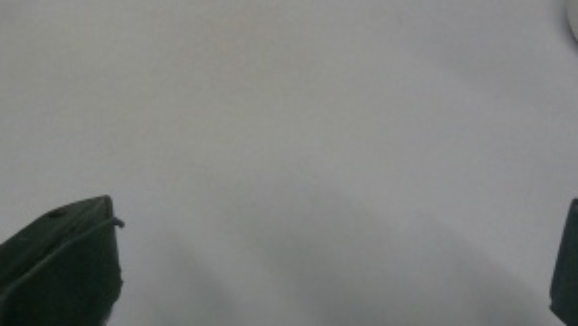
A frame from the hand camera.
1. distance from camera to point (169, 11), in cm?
24.8 cm.
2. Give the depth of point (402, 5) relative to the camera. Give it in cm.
25.3 cm.
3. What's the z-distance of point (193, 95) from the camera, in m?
0.203 m.
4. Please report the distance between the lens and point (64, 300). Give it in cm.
6.8 cm.
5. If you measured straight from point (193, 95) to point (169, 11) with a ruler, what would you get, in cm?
7.2 cm.
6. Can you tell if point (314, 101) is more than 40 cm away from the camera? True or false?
False.
